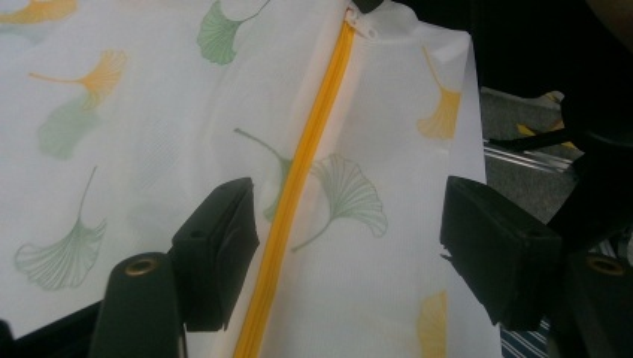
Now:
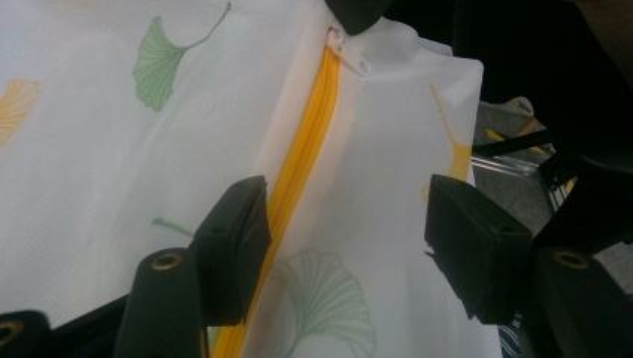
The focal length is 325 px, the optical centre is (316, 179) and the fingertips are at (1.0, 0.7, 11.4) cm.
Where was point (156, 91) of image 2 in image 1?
[218, 53]
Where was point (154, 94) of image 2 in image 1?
[217, 55]
